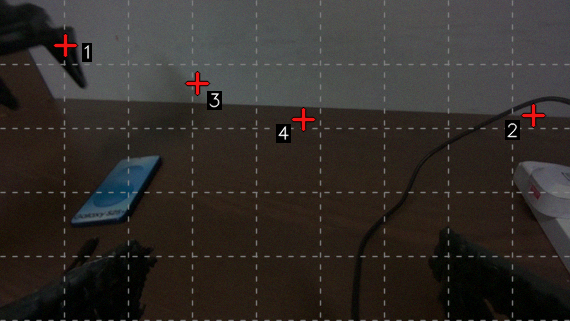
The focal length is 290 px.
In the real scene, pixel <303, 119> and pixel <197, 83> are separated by 0.290 meters, point to point.
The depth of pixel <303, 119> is 0.587 meters.
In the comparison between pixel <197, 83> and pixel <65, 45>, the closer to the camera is pixel <65, 45>.
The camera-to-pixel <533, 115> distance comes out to 0.507 meters.
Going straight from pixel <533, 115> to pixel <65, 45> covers 0.732 meters.
